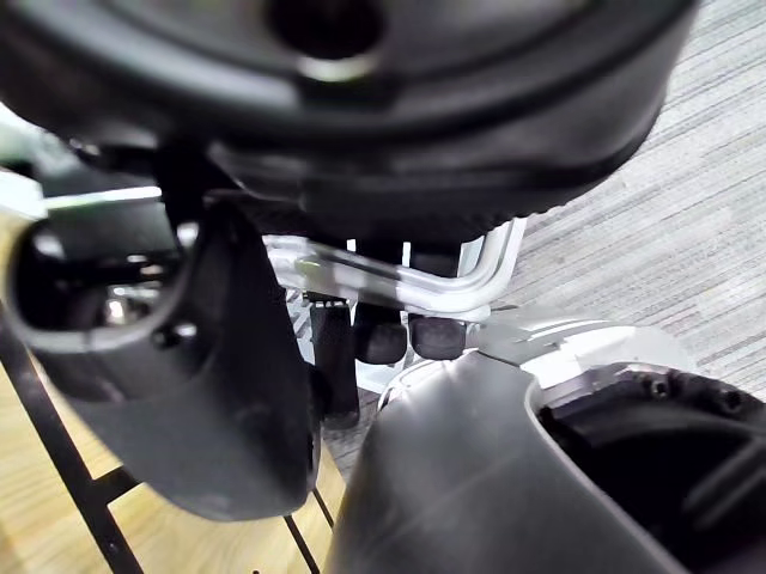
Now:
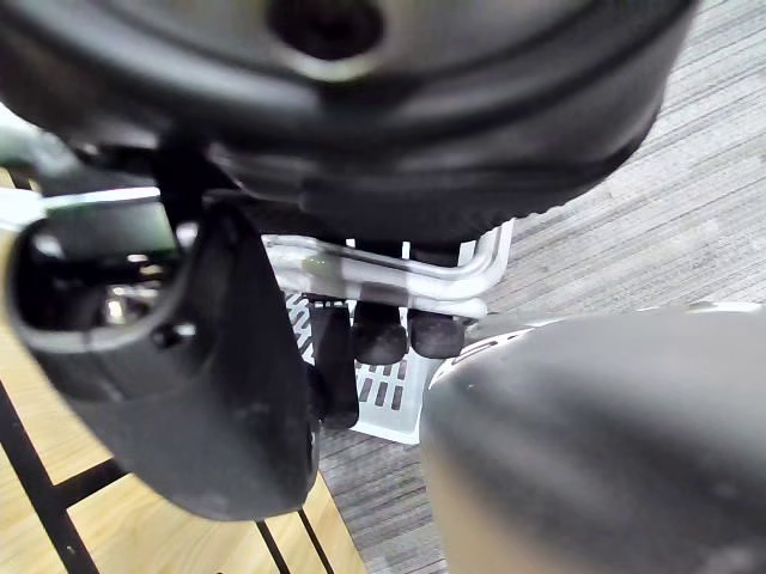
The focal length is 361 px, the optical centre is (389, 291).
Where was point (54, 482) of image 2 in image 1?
[94, 477]
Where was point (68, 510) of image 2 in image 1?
[109, 505]
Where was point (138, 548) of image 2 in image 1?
[179, 545]
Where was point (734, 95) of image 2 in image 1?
[743, 83]
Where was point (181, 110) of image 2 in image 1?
on the gripper
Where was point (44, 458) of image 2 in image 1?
[83, 452]
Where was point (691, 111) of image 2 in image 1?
[701, 101]
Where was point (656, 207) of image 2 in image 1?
[669, 196]
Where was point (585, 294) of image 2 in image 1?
[601, 285]
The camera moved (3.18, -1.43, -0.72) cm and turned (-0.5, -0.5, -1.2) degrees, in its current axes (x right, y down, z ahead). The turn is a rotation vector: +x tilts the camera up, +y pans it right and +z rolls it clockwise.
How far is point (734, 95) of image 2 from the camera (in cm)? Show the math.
In image 1: (743, 83)
Lens distortion: too large to triangulate
Depth ≈ 58.4 cm
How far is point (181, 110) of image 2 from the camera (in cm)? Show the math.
In image 1: it moves with the camera, so can't triangulate
Depth ≈ 4.3 cm
